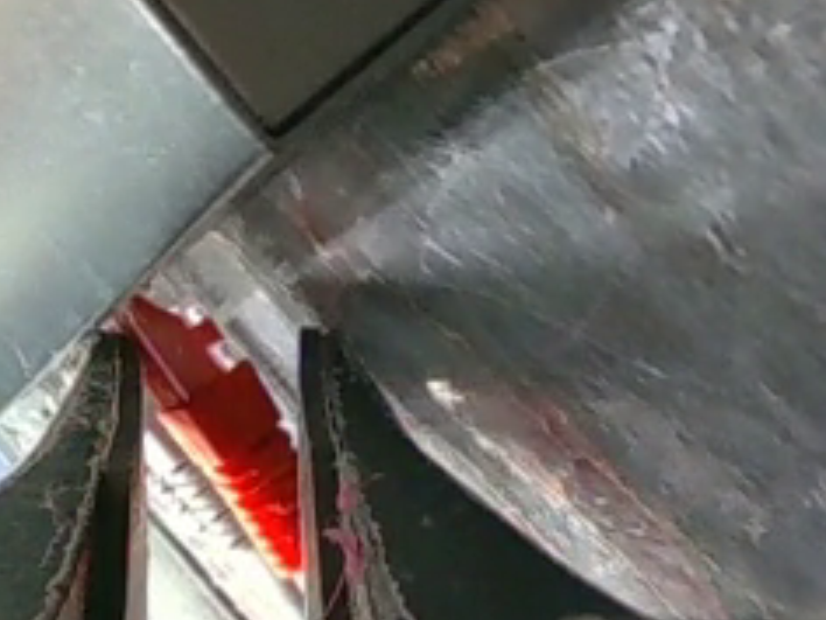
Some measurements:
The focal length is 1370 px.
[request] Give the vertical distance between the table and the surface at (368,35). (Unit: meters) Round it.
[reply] It's 0.02 m up.
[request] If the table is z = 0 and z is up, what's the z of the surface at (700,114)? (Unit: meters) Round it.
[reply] It's 0.00 m up.
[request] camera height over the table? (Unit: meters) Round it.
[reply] It's 0.05 m up.
